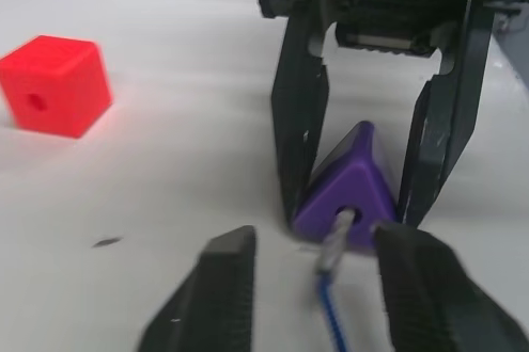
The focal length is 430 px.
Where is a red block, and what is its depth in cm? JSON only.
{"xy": [53, 80], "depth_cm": 15.0}
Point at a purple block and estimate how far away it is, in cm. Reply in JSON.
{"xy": [353, 177], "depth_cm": 12.1}
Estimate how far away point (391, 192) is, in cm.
13.0
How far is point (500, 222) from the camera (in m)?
0.145
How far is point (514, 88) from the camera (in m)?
0.210
